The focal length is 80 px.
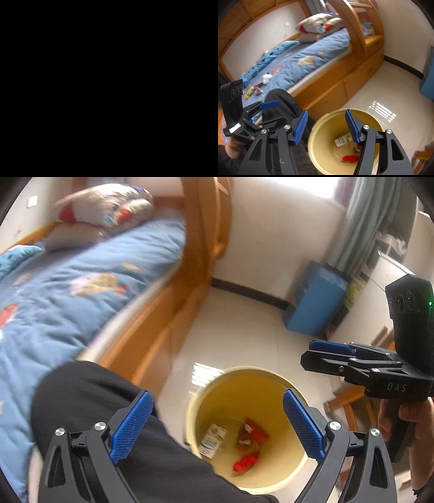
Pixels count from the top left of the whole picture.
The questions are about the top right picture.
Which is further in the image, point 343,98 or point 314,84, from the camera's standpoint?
point 343,98

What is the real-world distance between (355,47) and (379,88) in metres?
0.427

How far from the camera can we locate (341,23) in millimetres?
701

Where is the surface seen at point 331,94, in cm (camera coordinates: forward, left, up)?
(50.0, -3.8, -2.3)

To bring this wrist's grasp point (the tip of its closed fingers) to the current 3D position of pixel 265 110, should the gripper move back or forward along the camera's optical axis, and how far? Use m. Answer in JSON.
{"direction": "forward", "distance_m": 0.094}

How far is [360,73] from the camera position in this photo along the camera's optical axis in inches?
22.87

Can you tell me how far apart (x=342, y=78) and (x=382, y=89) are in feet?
1.345

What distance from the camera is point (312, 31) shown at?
0.685m

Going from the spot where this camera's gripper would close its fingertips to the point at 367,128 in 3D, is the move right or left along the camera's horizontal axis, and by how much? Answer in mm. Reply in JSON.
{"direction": "right", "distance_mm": 42}

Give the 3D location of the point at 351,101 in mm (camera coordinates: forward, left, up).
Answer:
(655, -215, -89)

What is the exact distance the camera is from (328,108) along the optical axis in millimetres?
551

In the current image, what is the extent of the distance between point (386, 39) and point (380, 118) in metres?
0.838

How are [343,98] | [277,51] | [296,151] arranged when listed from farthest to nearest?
[277,51]
[343,98]
[296,151]

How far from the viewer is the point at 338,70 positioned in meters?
0.465

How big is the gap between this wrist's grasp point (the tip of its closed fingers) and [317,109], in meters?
0.371

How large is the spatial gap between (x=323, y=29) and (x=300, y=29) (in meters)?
0.361

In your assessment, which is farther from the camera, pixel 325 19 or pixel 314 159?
pixel 325 19

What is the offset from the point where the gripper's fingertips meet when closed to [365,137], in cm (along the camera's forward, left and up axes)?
(-6.5, -3.7, -0.9)

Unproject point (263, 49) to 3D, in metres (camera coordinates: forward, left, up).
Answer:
(1.079, 1.167, 0.761)

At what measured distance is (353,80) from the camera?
562 millimetres

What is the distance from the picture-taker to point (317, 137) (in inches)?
12.29

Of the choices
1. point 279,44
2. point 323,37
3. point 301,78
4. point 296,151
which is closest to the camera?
point 296,151

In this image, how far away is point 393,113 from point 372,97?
23.0 centimetres

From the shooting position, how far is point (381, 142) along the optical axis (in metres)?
0.060

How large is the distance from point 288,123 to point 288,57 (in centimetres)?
72.7

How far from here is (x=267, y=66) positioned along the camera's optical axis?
3.366 ft

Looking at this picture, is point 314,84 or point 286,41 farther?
point 286,41
